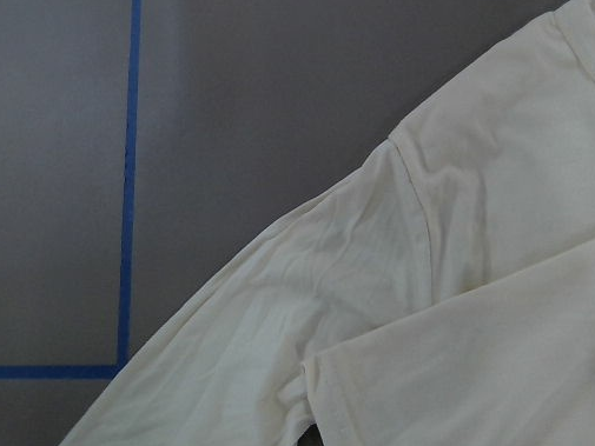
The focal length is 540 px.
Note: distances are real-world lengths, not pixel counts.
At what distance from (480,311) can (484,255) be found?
1.22 inches

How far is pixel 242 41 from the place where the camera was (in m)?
0.402

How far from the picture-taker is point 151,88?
1.397 ft

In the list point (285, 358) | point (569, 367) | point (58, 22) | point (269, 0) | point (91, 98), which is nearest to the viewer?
point (569, 367)

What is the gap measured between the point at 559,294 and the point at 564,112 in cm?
10.2

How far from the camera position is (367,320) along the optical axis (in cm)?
32.9

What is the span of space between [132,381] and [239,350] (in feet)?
0.279

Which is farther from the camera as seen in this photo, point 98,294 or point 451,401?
point 98,294

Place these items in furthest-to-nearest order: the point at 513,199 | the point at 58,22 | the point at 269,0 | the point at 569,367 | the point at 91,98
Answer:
the point at 58,22 → the point at 91,98 → the point at 269,0 → the point at 513,199 → the point at 569,367

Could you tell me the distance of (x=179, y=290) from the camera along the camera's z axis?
382 mm

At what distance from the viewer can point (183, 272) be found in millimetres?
383

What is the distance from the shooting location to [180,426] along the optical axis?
357 millimetres

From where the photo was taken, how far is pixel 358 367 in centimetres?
32.3

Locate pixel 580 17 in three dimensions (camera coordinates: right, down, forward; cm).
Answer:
(16.0, -11.7, 31.0)

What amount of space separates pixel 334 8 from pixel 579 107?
0.172 meters

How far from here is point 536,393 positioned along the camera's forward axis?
0.288 m

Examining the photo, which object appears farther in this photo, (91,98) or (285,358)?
(91,98)

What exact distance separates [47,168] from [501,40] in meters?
0.361

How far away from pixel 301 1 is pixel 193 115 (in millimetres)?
115

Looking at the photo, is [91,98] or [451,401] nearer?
[451,401]

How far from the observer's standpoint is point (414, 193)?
13.09 inches

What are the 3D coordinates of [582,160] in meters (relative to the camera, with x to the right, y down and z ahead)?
(0.155, -0.034, 0.302)

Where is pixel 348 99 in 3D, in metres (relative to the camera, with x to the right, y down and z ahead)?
(0.034, -0.083, 0.362)
